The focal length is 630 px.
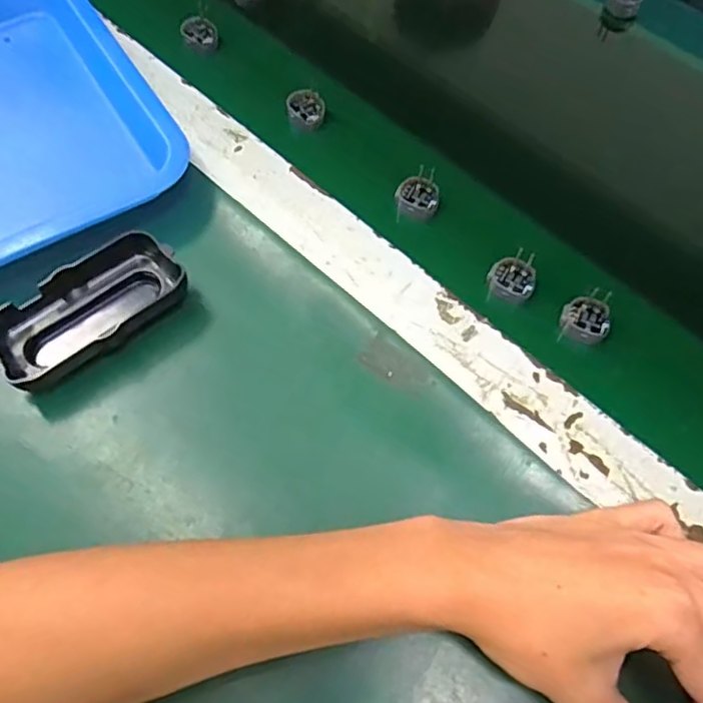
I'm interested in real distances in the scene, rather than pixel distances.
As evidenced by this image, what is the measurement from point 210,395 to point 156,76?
0.883 feet

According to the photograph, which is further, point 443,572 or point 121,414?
point 121,414

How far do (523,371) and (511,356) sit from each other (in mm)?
12

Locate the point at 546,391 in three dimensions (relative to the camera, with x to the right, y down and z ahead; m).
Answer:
(0.112, 0.023, 0.360)

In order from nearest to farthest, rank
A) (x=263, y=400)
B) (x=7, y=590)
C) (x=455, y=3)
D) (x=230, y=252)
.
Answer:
(x=7, y=590) → (x=263, y=400) → (x=230, y=252) → (x=455, y=3)

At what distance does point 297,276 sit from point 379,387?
8.9 cm

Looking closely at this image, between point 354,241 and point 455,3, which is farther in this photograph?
point 455,3

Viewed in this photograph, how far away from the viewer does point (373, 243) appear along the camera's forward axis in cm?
40.8

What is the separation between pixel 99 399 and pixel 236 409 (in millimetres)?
80

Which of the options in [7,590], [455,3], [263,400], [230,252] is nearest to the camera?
[7,590]

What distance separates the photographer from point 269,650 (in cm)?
26.5

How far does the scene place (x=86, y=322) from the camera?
380 mm

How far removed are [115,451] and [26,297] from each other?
0.344 feet

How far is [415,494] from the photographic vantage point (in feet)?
1.11

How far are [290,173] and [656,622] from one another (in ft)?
1.10

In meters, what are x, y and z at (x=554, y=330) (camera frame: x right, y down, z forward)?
(0.131, -0.013, 0.404)

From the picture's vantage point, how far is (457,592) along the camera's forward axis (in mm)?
263

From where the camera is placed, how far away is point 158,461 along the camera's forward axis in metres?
0.34

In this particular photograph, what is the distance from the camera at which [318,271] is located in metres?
0.39

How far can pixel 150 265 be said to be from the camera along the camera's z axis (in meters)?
0.39

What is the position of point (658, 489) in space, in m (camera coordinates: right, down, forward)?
(0.164, 0.074, 0.335)

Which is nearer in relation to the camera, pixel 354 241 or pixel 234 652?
pixel 234 652

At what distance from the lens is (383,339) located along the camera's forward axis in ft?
1.20
